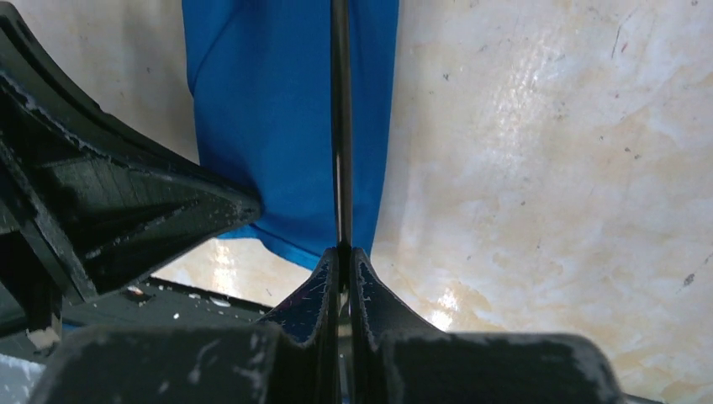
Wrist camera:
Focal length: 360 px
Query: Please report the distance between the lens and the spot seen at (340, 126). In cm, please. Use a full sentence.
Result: In this image, the depth of the spot seen at (340, 126) is roughly 14.0 centimetres.
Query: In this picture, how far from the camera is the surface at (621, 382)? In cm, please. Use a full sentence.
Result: The surface at (621, 382) appears at a camera distance of 21.4 centimetres.
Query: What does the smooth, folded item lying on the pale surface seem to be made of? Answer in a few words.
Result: Fabric or cloth
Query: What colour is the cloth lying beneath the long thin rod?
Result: The cloth is blue.
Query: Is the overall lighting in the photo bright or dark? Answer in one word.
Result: Bright
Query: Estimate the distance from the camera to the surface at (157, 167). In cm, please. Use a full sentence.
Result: The surface at (157, 167) sits 14.0 centimetres from the camera.
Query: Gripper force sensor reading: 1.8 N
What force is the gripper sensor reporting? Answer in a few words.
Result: 1.8 N
